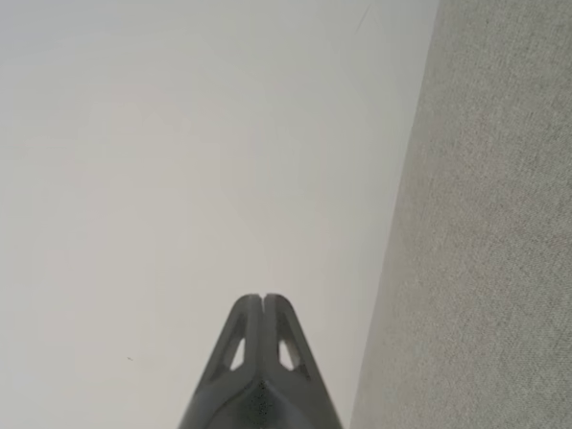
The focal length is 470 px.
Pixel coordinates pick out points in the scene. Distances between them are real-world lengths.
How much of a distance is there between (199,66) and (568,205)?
0.435 meters

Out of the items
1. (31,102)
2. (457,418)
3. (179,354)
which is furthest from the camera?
(179,354)

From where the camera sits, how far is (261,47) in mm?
534

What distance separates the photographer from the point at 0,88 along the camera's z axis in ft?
1.638

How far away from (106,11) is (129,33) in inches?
1.19

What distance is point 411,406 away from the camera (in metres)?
0.336

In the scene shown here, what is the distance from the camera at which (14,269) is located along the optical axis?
1.946ft

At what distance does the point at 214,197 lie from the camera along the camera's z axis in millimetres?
586

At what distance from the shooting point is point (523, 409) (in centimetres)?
20.7

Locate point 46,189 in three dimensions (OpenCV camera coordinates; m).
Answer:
(-0.290, -0.030, 0.555)

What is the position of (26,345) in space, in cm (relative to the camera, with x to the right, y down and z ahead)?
(-36.9, 18.7, 64.4)

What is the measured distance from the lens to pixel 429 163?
315 mm

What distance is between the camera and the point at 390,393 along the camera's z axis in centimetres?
38.6

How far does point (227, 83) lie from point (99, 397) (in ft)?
1.676

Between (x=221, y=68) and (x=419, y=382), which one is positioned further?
(x=221, y=68)

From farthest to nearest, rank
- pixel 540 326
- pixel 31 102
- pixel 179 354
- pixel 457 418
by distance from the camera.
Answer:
pixel 179 354, pixel 31 102, pixel 457 418, pixel 540 326

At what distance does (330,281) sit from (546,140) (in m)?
0.464

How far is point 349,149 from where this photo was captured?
591mm

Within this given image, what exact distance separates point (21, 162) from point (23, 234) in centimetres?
9.7

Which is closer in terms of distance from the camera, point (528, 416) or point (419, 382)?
point (528, 416)

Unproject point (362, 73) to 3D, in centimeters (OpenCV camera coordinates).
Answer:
(8.7, -16.3, 55.6)

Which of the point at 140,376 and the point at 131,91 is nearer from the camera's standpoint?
the point at 131,91

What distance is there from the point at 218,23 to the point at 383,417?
428mm
